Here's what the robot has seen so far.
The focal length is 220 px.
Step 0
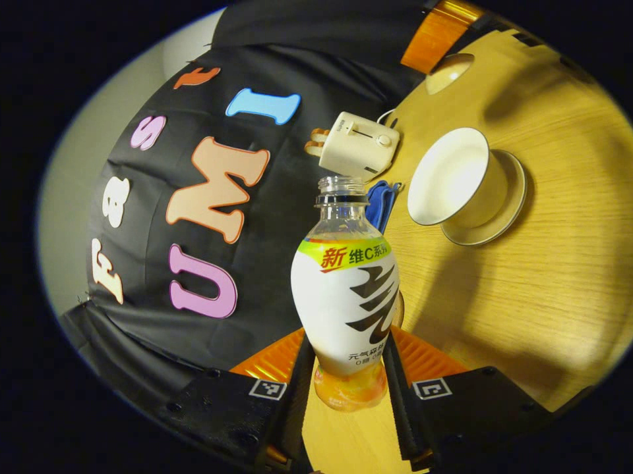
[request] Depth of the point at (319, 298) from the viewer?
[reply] Its depth is about 9.3 centimetres.
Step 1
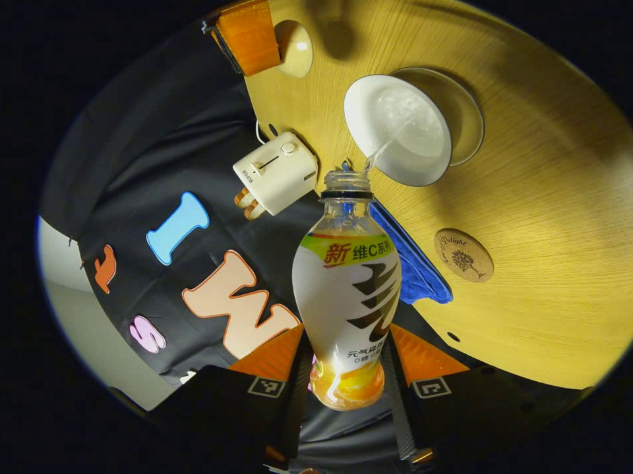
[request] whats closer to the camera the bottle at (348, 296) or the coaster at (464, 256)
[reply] The bottle is in front.
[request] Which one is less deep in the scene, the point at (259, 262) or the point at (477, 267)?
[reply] Going with the point at (477, 267).
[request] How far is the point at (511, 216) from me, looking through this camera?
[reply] The point at (511, 216) sits about 12.2 centimetres away.
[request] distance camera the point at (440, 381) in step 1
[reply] It's 5.6 centimetres away.
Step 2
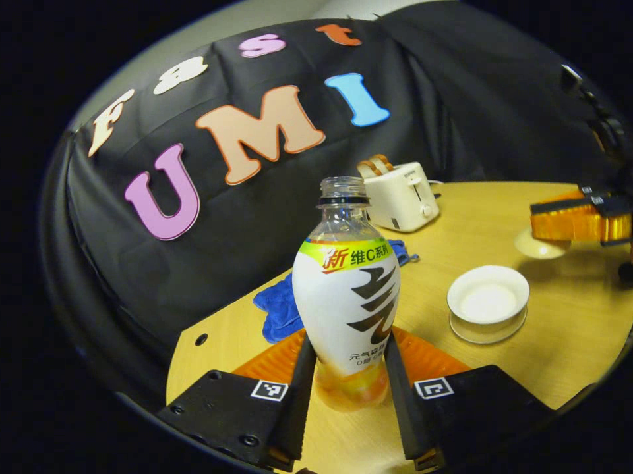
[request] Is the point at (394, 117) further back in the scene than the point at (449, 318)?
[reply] Yes.
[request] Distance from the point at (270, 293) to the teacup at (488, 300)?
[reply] Estimated: 40.5 centimetres.
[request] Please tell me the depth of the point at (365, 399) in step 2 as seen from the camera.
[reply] Depth: 10.5 centimetres.
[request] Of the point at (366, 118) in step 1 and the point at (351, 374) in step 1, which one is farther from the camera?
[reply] I'd go with the point at (366, 118) in step 1.
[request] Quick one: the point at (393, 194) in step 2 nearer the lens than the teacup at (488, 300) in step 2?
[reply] No.
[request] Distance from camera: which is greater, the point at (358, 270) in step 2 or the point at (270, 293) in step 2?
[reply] I think the point at (270, 293) in step 2.
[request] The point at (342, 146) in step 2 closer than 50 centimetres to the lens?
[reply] No.
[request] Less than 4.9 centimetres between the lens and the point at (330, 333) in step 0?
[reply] No.
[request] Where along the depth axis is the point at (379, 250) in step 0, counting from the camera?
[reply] The depth is 9.4 centimetres.
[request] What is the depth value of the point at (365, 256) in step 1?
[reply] The depth is 9.0 centimetres.
